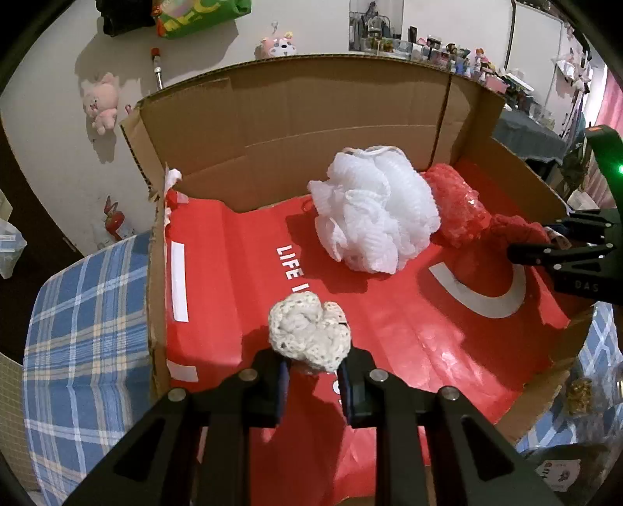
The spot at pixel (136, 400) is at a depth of 0.124 m.
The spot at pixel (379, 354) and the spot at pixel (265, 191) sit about 0.168 m from each other.
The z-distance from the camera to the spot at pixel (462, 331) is 0.151 m.
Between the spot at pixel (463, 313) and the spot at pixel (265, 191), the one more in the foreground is the spot at pixel (463, 313).
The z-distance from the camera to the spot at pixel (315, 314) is 0.094 m.
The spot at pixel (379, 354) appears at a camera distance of 0.146 m.
